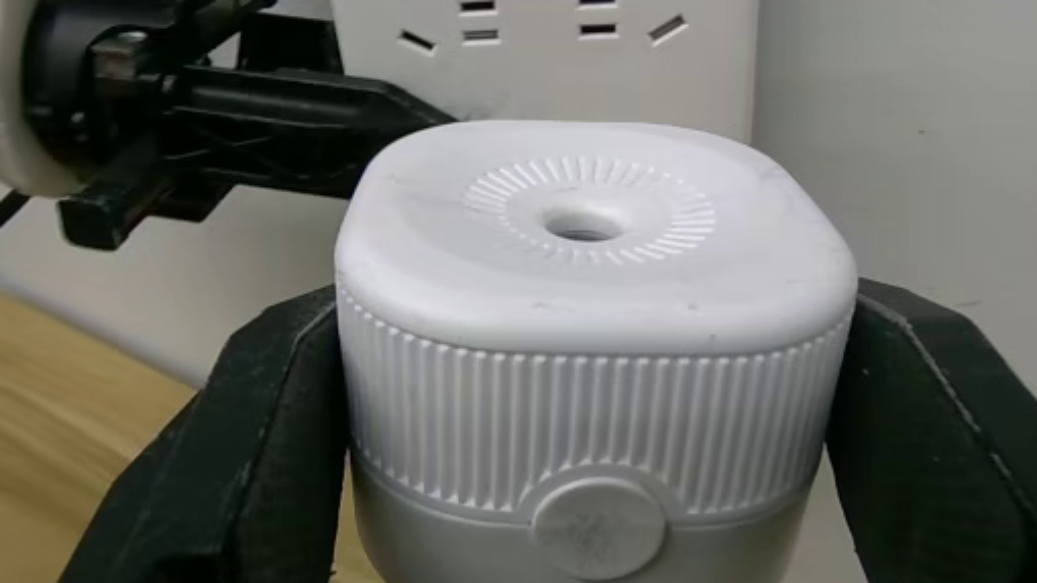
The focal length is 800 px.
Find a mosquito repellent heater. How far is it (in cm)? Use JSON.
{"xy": [597, 367], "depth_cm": 7.1}
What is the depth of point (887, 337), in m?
0.082
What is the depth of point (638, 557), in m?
0.077
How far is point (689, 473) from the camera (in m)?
0.075
